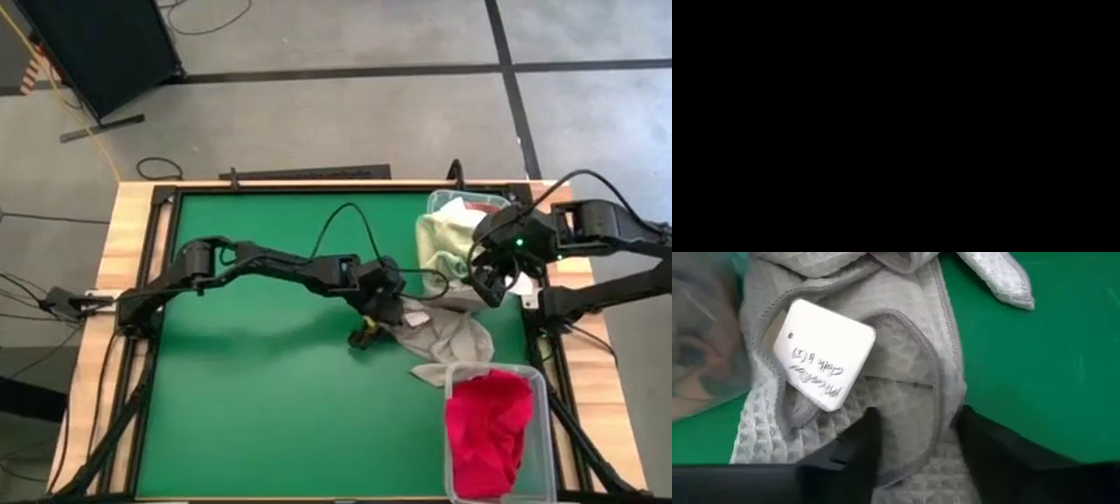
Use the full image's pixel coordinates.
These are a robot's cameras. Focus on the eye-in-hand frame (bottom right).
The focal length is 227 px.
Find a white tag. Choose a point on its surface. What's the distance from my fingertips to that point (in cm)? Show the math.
Where the fingertips would meet: pixel (918, 420), depth ≈ 11.0 cm
White tag: pixel (822, 353), depth ≈ 10.6 cm
Forward = object depth − fingertip depth = 10.6 − 11.0 = -0.4 cm
Right of the fingertips ≈ -4.5 cm
Down from the fingertips ≈ -3.1 cm
Straight-line distance = √(forward² + right² + down²) = √((-0.4)² + (-4.5)² + (-3.1)²) = 5.5 cm
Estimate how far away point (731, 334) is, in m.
0.12
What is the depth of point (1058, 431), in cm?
10.2
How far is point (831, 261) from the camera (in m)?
0.12
